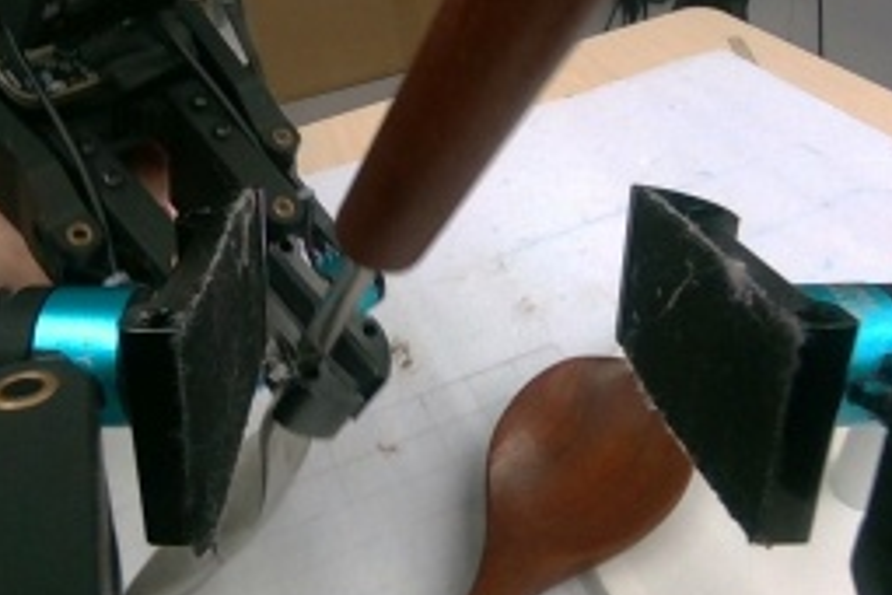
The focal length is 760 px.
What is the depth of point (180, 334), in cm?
6.9
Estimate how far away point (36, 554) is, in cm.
5.0
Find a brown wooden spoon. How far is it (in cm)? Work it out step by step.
Location: (585, 456)
Edge pixels: (496, 431), (584, 569)
Apparent size = sqrt((584 - 496)**2 + (569 - 431)**2) = 164 px
True size ~ 6.2 cm
Depth = focal length * true size / apparent size = 760 * 6.2 / 164 = 28.7 cm
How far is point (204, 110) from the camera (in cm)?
19.4
